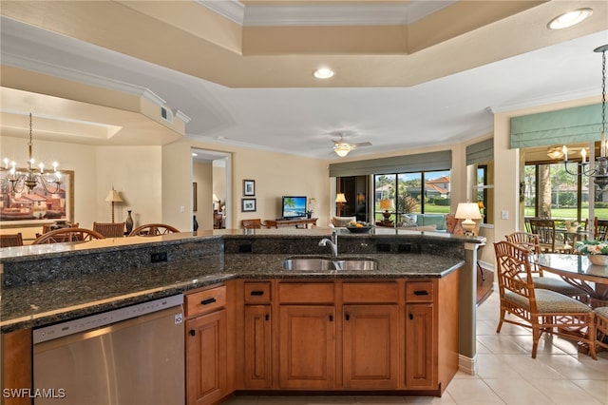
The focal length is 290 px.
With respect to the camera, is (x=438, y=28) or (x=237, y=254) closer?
(x=438, y=28)

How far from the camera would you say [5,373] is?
3.83 ft

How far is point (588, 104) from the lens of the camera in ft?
11.8

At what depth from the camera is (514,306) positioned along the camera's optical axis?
280 cm

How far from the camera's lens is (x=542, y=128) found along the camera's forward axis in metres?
3.89

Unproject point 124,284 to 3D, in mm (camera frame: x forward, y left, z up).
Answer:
(1674, 1035, -475)

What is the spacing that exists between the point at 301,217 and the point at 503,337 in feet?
19.4

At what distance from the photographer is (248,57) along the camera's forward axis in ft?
6.91

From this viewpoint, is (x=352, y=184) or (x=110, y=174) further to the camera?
(x=352, y=184)

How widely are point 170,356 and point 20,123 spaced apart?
4.76 metres

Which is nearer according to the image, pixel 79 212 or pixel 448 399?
pixel 448 399

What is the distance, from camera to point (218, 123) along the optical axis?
5.04 metres

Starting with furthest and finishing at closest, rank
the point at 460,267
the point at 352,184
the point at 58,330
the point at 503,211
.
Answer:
the point at 352,184
the point at 503,211
the point at 460,267
the point at 58,330

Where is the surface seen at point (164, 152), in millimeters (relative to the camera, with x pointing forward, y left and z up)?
(5656, 2719, 974)

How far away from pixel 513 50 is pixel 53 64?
3928 mm

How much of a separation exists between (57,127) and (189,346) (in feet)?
16.0

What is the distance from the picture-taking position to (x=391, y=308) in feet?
6.38

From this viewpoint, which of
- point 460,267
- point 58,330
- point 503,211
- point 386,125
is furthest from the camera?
point 386,125

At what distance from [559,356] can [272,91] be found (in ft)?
13.1

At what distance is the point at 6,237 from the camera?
329 centimetres

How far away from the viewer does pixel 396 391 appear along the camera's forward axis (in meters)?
1.99

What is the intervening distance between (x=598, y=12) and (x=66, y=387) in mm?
3375

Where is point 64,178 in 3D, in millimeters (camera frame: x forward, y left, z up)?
(5305, 4395, 444)
